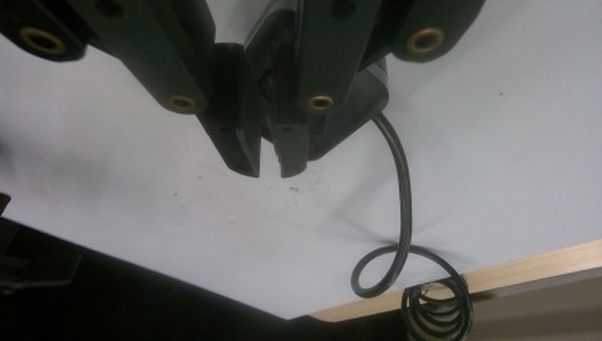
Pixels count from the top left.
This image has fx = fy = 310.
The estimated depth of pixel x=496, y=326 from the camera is 128.2 cm.
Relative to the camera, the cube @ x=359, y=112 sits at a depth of 13.2 cm.
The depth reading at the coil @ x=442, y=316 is 39.6 cm.
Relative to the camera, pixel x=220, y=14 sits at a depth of 16.8 cm.
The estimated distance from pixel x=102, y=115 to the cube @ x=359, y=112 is 21.1 cm.
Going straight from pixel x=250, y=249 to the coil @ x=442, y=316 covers 26.2 cm.
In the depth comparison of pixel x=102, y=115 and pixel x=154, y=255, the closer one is pixel x=102, y=115.
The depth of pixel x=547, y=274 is 36.0 cm.
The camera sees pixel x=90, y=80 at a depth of 21.6 cm.
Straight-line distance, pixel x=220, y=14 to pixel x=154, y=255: 36.5 cm.
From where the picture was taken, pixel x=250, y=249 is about 37.3 cm away.
